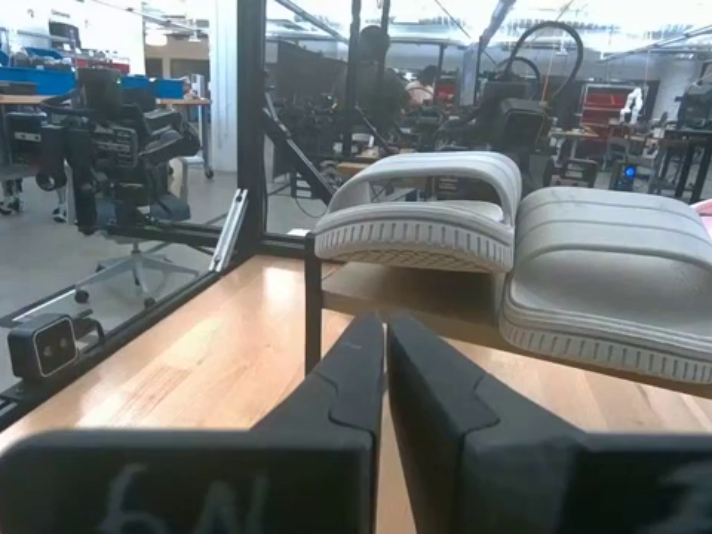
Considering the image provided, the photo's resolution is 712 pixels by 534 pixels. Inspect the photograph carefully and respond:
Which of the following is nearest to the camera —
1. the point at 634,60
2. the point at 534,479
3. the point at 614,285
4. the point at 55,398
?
the point at 534,479

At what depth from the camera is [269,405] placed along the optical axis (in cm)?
41.6

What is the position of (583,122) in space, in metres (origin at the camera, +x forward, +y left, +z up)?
(4.847, -2.248, 1.433)

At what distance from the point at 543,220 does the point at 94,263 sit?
3.37 meters

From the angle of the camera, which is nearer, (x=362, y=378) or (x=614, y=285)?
(x=362, y=378)

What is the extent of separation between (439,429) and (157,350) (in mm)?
473

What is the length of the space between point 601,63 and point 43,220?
525.0cm

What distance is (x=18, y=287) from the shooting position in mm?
2677

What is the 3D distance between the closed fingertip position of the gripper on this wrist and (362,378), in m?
0.04

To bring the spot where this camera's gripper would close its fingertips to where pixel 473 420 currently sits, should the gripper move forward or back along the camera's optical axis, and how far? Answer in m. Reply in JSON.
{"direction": "back", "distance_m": 0.046}

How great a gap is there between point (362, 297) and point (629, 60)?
5.43 metres

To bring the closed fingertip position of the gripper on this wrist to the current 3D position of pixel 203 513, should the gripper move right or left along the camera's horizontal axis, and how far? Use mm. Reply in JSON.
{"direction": "left", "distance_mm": 18}

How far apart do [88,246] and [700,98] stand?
5.48 m

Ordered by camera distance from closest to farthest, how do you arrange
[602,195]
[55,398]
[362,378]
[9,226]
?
1. [362,378]
2. [602,195]
3. [55,398]
4. [9,226]

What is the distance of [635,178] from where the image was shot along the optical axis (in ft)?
16.17

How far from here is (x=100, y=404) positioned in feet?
1.31

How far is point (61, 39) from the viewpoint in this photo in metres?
4.22

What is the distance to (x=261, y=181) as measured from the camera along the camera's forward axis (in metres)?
0.78

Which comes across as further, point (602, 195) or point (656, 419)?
point (656, 419)

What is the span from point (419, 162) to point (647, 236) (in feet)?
0.38

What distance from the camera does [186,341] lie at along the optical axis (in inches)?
20.16

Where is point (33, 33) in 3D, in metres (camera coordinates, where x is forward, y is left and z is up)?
(4.102, 2.846, 2.060)

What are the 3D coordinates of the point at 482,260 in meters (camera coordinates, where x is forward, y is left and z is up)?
(0.199, -0.051, 0.003)

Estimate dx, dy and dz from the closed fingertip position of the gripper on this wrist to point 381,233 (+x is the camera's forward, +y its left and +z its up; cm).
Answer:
(9.4, -0.4, 3.2)

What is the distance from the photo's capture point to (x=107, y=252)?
3.29 m

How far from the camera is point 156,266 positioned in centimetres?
289.0

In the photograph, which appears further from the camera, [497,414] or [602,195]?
[602,195]
